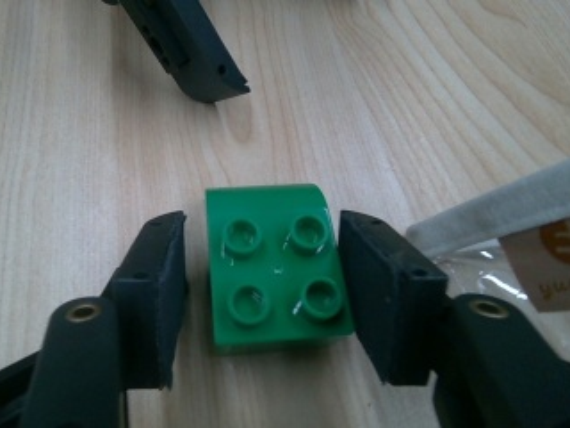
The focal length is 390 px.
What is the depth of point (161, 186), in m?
0.12
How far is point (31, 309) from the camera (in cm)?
10.5
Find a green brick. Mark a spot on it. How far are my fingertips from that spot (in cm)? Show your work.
Where the fingertips would meet: pixel (260, 237), depth ≈ 11.2 cm
Green brick: pixel (280, 307), depth ≈ 8.0 cm
Ahead = object depth − fingertip depth = 8.0 − 11.2 = -3.2 cm
Right of the fingertips ≈ 0.2 cm
Down from the fingertips ≈ 1.3 cm
Total distance = √(ahead² + right² + down²) = √((-3.2)² + 0.2² + 1.3²) = 3.5 cm
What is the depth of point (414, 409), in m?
0.10
